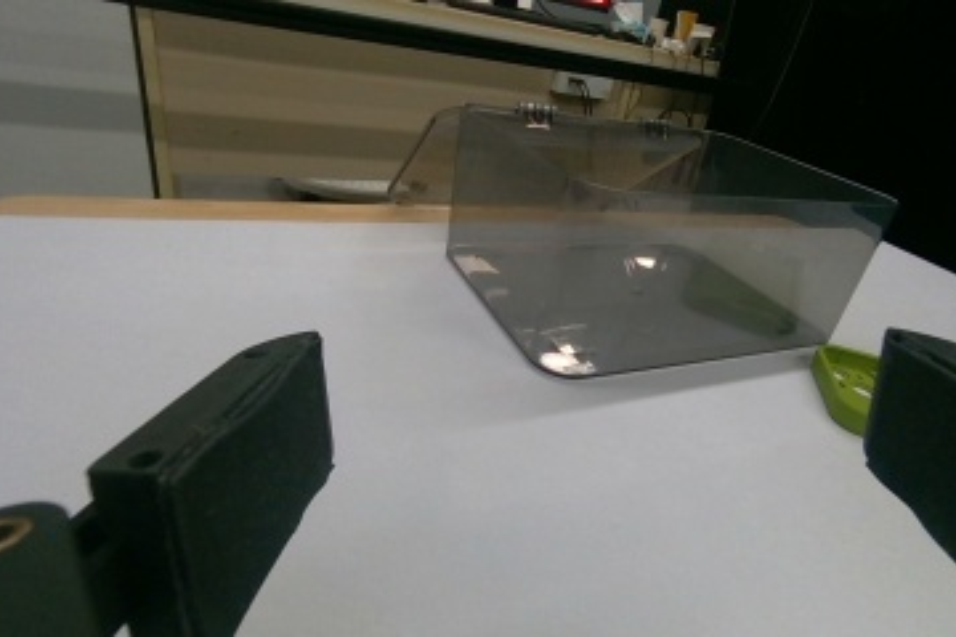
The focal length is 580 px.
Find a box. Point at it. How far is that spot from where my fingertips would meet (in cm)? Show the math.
Where the fingertips would meet: pixel (587, 351), depth ≈ 11.2 cm
Box: pixel (659, 248), depth ≈ 26.5 cm
Forward = object depth - fingertip depth = 26.5 - 11.2 = 15.3 cm
Right of the fingertips ≈ 4.8 cm
Down from the fingertips ≈ -3.8 cm
Distance = sqrt(forward^2 + right^2 + down^2) = sqrt(15.3^2 + 4.8^2 + (-3.8)^2) = 16.5 cm
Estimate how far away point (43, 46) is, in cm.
104.4
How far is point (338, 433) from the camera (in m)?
0.223
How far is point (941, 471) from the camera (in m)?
0.075
